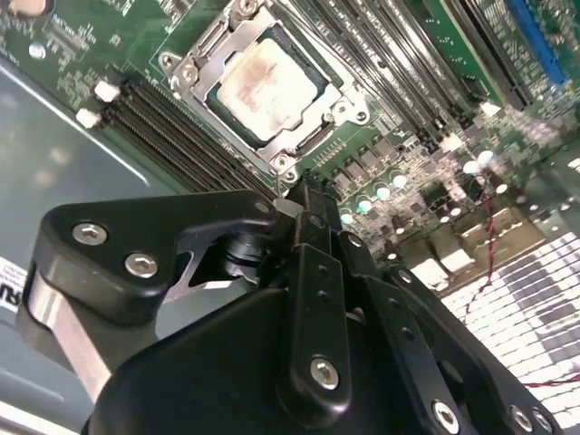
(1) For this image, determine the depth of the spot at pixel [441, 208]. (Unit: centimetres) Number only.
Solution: 22.8
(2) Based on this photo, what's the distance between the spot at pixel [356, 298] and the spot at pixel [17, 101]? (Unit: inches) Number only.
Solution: 7.9
